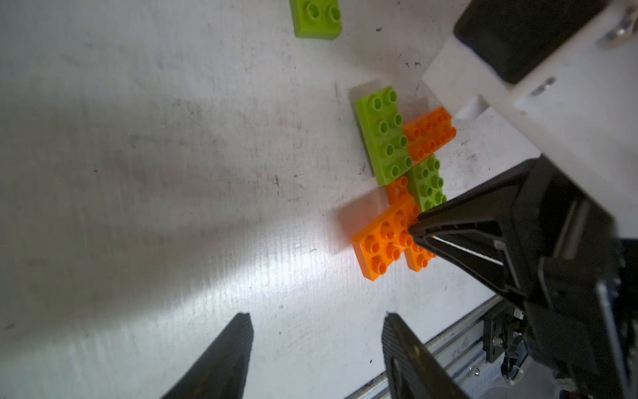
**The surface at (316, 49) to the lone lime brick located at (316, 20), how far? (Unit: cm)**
around 1.8 cm

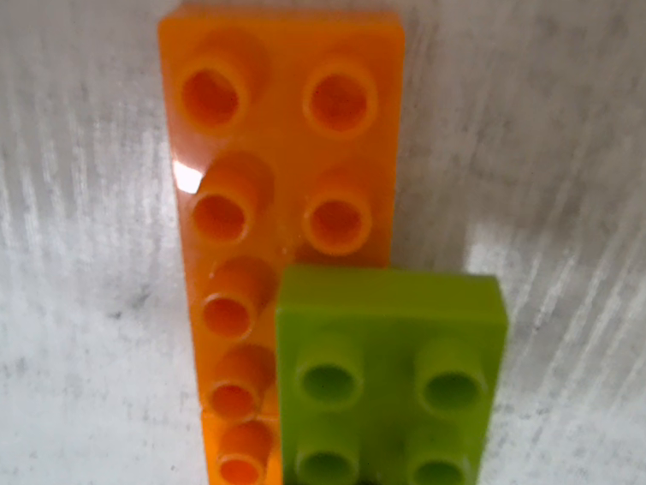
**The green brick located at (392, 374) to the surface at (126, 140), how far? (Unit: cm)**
around 5.4 cm

